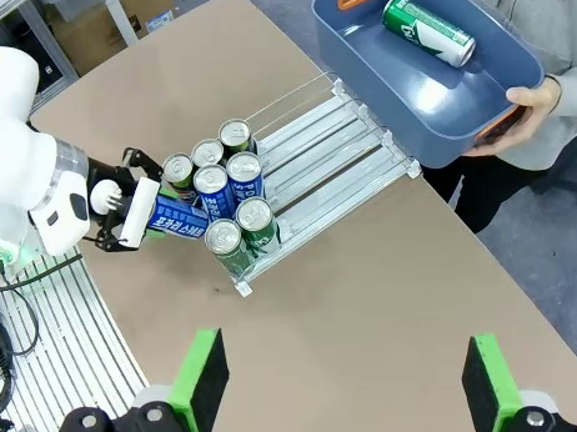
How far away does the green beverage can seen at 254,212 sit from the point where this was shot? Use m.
0.627 m.
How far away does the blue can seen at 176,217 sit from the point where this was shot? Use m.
0.616 m.
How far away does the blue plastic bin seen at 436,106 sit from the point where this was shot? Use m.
0.632 m.
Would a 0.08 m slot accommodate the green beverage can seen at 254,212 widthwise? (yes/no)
Yes.
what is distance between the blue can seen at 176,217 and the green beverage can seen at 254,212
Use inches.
4.5 in.
